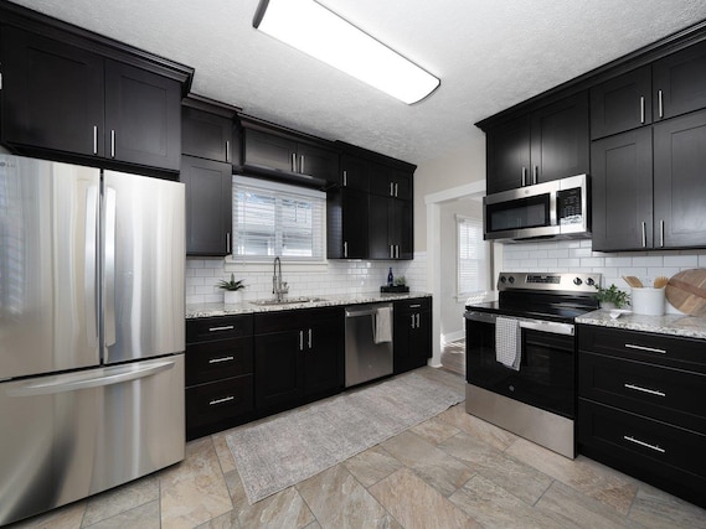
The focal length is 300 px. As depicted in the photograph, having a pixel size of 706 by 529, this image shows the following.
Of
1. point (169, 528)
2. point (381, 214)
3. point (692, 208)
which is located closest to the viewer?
point (169, 528)

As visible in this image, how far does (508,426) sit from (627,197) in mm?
1895

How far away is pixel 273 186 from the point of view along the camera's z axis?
331 cm

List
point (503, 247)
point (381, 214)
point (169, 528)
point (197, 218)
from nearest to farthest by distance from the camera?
1. point (169, 528)
2. point (197, 218)
3. point (503, 247)
4. point (381, 214)

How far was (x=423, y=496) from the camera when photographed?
172 cm

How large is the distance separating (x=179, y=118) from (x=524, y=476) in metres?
3.32

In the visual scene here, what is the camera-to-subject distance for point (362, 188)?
3639 mm

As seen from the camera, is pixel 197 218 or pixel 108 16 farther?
pixel 197 218

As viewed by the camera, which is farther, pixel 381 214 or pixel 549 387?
pixel 381 214

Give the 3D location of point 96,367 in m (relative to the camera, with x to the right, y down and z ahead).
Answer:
(-1.43, 0.57, 1.70)

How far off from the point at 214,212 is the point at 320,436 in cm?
203

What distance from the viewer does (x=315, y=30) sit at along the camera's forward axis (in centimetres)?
169

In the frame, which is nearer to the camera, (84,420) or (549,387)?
(84,420)

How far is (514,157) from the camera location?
2693 mm

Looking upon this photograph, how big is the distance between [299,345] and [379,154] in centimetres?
247

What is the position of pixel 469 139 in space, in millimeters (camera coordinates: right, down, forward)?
(1309, -1409, 3374)

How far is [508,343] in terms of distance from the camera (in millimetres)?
2283

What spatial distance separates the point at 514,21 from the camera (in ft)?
5.69

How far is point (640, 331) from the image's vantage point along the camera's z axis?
68.3 inches

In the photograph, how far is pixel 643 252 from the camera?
2.23 metres

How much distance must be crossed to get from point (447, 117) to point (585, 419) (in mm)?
2654

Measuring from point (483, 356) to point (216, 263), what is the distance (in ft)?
8.48

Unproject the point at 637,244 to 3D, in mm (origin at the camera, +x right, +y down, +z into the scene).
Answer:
(1947, -137, 2043)
